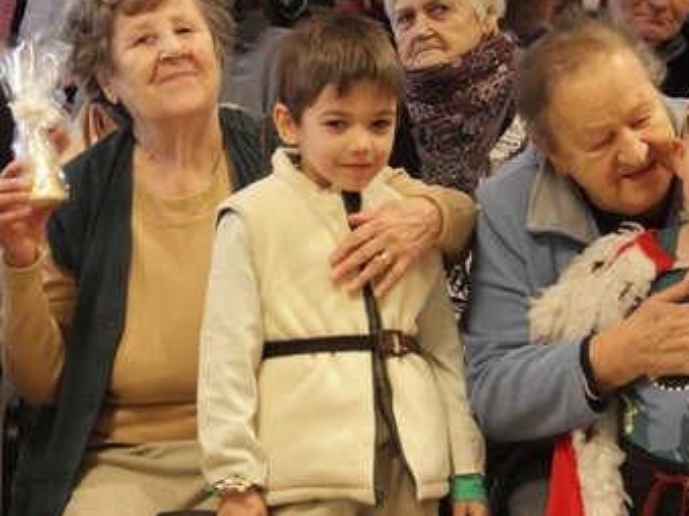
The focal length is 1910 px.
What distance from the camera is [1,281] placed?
112 inches

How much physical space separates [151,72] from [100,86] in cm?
25

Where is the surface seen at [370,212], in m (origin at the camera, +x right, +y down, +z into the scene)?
(0.04, -0.07, 2.75)

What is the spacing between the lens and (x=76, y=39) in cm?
303

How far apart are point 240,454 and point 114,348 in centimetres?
34

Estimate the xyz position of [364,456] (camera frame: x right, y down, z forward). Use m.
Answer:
(0.03, 0.27, 2.67)

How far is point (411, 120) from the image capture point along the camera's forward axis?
3.63 metres

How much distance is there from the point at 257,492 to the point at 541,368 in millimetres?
432

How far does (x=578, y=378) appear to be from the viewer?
2.63m

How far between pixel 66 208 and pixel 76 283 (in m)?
0.12

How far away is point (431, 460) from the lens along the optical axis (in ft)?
8.84

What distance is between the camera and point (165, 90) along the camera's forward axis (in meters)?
2.93

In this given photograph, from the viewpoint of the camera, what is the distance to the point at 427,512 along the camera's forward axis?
272cm

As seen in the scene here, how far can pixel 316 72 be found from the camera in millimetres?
2697

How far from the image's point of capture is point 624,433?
8.82 feet

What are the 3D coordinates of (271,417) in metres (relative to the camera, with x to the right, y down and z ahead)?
(-0.10, 0.22, 2.71)

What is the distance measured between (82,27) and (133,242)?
36 cm

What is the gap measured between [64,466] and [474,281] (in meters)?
0.67
